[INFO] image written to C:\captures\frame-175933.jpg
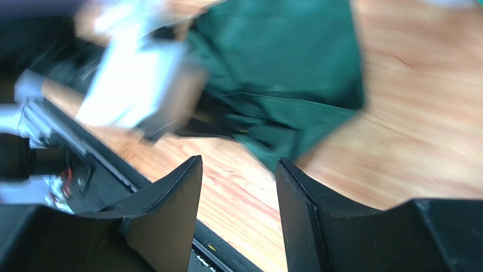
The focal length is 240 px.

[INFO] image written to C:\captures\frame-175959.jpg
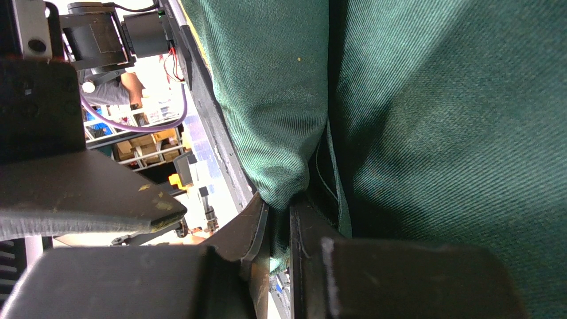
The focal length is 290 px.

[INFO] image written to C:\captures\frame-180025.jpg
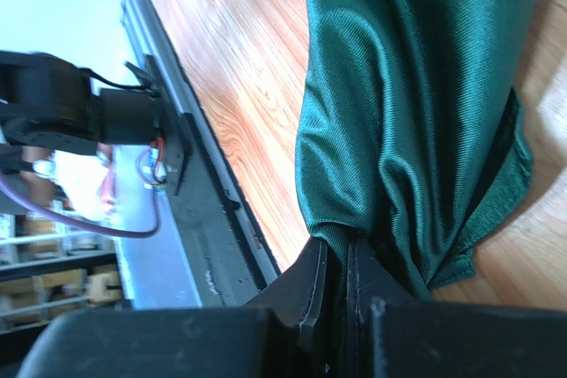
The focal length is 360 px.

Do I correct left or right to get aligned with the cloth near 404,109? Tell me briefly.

Right, I think.

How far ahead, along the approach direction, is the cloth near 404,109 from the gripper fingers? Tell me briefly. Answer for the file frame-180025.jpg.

0.017 meters.

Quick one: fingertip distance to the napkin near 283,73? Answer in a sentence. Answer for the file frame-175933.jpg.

It measures 0.164 meters.

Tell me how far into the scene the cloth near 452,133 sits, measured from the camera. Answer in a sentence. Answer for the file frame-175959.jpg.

It's 0.069 meters away.

